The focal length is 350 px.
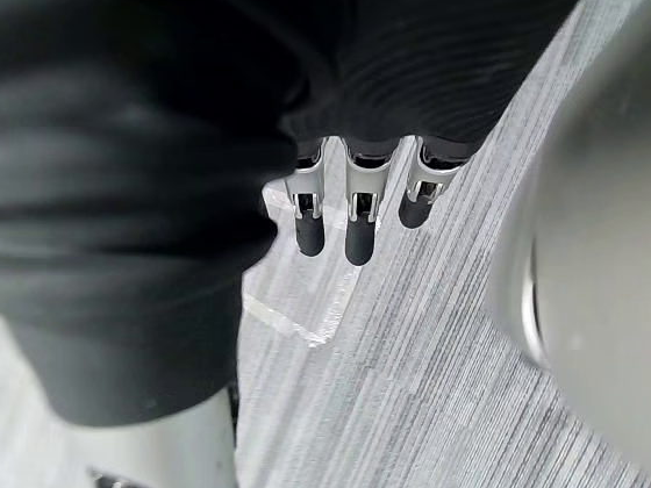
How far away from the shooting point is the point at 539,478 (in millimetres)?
444

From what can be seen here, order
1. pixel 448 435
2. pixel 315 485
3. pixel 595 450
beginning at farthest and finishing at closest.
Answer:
pixel 315 485 → pixel 448 435 → pixel 595 450

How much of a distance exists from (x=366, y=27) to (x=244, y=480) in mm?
910

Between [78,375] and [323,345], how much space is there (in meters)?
0.672

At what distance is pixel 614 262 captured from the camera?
0.375 ft

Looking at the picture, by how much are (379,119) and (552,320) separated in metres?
0.122

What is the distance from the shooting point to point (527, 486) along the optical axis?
45.1 cm

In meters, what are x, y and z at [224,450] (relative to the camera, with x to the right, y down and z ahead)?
(-0.019, 0.040, 0.065)

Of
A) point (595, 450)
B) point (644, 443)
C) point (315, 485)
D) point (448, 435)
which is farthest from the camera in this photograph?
point (315, 485)

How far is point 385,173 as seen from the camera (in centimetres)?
13.0

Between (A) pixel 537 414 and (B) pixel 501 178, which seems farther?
(B) pixel 501 178

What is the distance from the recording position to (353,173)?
0.129m

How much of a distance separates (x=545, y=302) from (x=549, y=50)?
0.570m

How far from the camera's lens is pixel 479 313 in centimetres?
53.3

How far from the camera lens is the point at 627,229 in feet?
0.362

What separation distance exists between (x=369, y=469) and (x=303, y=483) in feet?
0.516

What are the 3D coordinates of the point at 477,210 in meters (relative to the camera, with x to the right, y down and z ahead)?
(0.245, -0.053, 0.566)

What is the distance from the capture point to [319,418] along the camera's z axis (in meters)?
0.664

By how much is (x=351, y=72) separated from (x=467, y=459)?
600 millimetres

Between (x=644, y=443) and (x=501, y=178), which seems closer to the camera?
(x=644, y=443)

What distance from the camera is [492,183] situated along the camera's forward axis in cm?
56.0

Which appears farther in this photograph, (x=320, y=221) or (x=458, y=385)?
(x=458, y=385)

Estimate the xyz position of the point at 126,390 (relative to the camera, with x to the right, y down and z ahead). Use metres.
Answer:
(-0.029, 0.022, 0.051)
